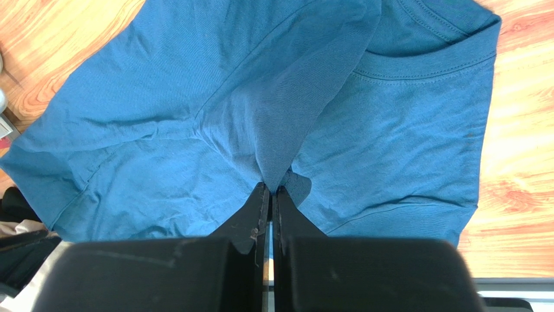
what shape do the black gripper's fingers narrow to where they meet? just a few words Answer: long, narrow tips
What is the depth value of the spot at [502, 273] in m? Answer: Its depth is about 0.292 metres.
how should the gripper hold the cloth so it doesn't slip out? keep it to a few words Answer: pinch a thick fold firmly
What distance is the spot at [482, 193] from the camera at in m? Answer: It's 0.249 metres away.
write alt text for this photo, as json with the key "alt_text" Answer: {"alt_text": "a black gripper pinching a blue garment spread over a light wooden surface"}
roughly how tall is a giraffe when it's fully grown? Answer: a grown giraffe is usually around 4.3 to 5.5 metres tall.
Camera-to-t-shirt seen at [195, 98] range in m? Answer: It's about 0.283 metres away.
